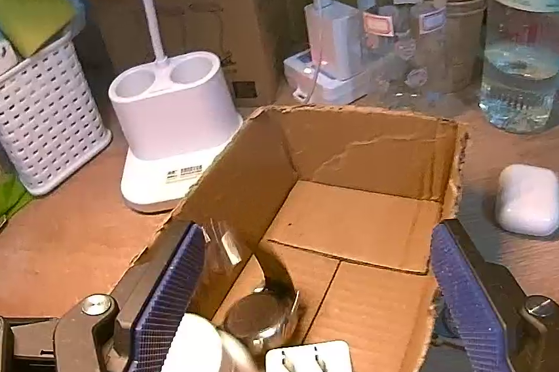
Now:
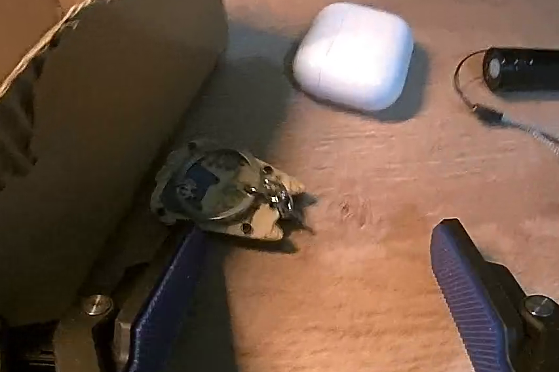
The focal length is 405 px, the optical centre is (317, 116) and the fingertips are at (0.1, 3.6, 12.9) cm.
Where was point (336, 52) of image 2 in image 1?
[523, 204]
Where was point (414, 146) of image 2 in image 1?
out of view
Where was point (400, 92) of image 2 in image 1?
out of view
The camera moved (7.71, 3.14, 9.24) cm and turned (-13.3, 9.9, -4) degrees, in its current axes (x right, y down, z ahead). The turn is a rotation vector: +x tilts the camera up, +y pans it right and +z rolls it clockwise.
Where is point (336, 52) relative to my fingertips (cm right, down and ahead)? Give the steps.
In image 1: (523, 204)
Lens distortion: too large to triangulate
Estimated depth ≈ 15.3 cm
Right of the camera = (x - centre x) * depth / focal length = (336 - 317) * 15.3 / 405 = 0.7 cm
Down from the camera = (y - centre y) * depth / focal length = (52 - 116) * 15.3 / 405 = -2.4 cm
Offset = (right, down, depth) - fingertips = (0.7, -2.4, 15.3) - (0.1, 3.6, 12.9) = (0.6, -6.0, 2.4) cm
If I closed now, would that point be between the fingertips? no
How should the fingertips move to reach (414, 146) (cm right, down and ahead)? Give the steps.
In image 1: out of view, so can't triangulate
Estimated depth ≈ 15.1 cm
Right of the camera = (x - centre x) * depth / focal length = (414 - 317) * 15.1 / 405 = 3.6 cm
Down from the camera = (y - centre y) * depth / focal length = (146 - 116) * 15.1 / 405 = 1.1 cm
Offset = (right, down, depth) - fingertips = (3.6, 1.1, 15.1) - (0.1, 3.6, 12.9) = (3.5, -2.5, 2.2) cm
If I closed now, would that point be between the fingertips? no
